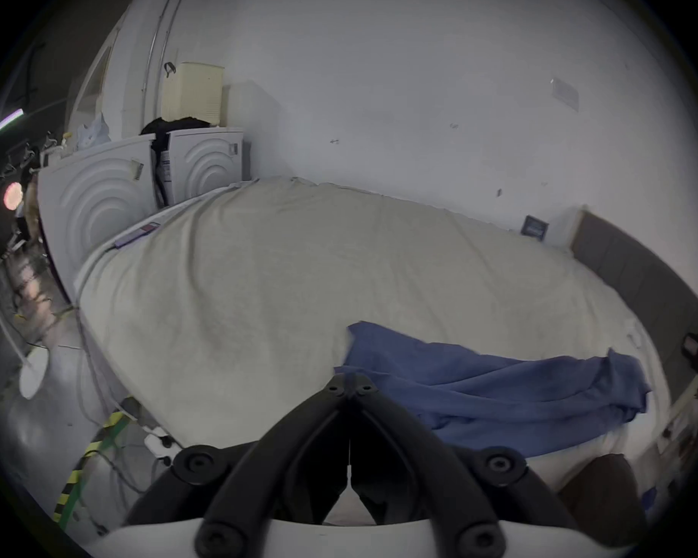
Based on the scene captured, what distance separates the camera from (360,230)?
0.56 m

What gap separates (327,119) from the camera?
1029mm

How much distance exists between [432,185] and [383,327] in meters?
1.06

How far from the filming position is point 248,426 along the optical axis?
0.16 metres

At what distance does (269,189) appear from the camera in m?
0.85

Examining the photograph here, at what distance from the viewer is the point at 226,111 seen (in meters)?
1.12

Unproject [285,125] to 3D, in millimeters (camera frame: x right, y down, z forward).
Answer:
(-394, -963, 1102)

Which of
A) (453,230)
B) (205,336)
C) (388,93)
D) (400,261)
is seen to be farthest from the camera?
(388,93)

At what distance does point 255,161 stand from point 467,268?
1464 millimetres

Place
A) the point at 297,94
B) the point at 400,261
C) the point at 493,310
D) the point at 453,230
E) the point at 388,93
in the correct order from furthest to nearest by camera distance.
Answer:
the point at 297,94, the point at 388,93, the point at 453,230, the point at 400,261, the point at 493,310

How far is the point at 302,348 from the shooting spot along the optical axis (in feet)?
0.82

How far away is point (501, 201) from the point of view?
982 millimetres

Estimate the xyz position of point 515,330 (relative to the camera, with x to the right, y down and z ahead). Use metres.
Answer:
(0.292, 0.090, 0.303)

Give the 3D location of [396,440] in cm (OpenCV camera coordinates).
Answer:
(1.5, 5.2, 5.7)

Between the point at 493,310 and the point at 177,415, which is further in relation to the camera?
the point at 493,310

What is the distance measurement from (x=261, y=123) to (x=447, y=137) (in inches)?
45.44

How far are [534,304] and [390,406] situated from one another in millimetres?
498

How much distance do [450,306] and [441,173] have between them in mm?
975

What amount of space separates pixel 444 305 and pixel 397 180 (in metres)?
0.98

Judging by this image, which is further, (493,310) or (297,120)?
(297,120)

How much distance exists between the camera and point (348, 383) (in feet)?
0.32

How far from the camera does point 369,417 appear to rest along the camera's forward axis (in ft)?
0.23

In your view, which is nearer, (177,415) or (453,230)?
(177,415)
